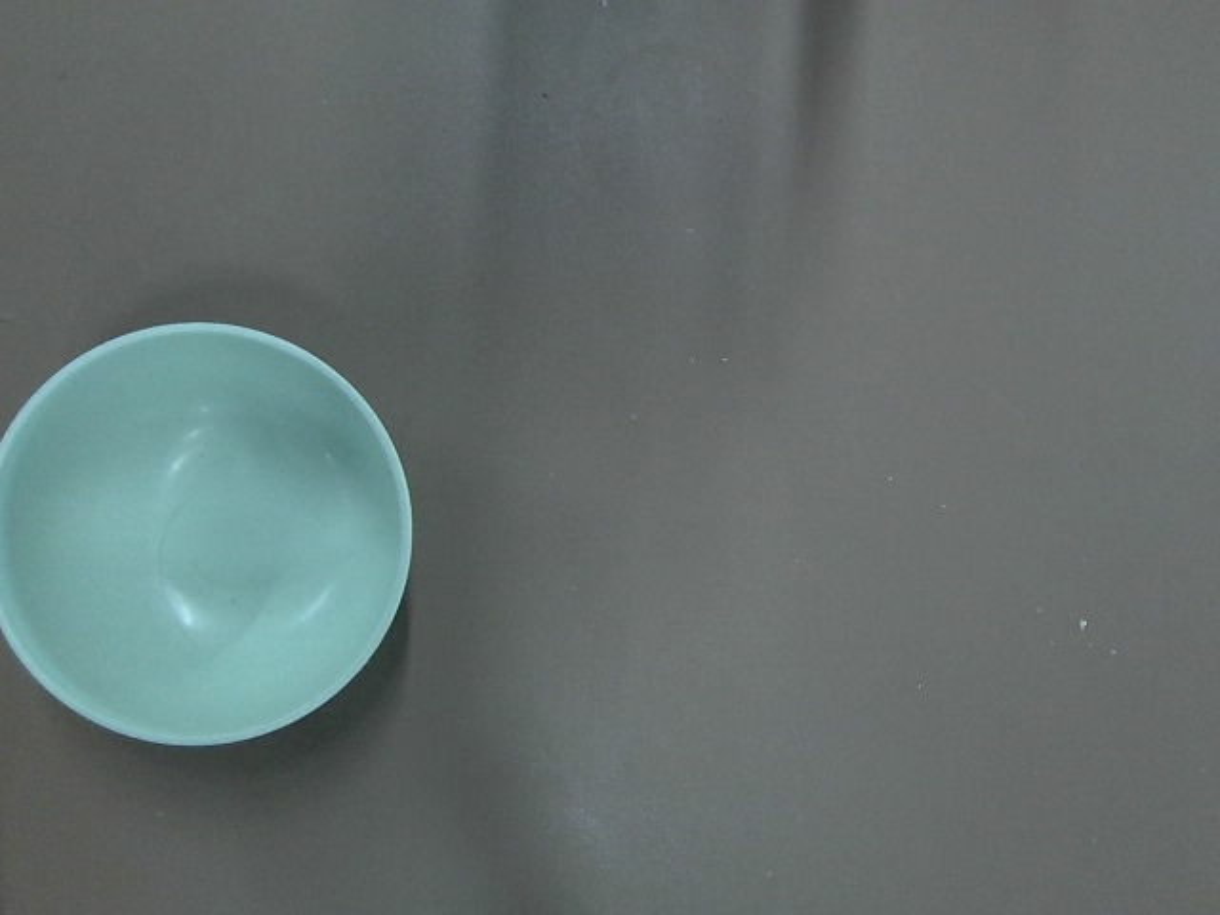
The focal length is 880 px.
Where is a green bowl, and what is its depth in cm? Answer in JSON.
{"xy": [204, 504], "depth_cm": 32.9}
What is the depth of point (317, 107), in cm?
34.0
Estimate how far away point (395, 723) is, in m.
0.339
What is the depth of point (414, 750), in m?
0.339
